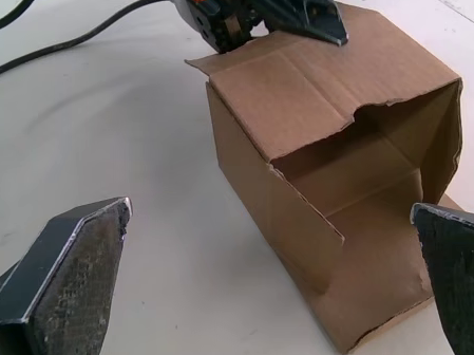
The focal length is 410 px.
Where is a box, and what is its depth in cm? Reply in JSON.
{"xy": [321, 128], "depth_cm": 17.6}
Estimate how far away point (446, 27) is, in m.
0.325
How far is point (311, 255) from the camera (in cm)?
18.5
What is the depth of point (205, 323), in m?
0.208
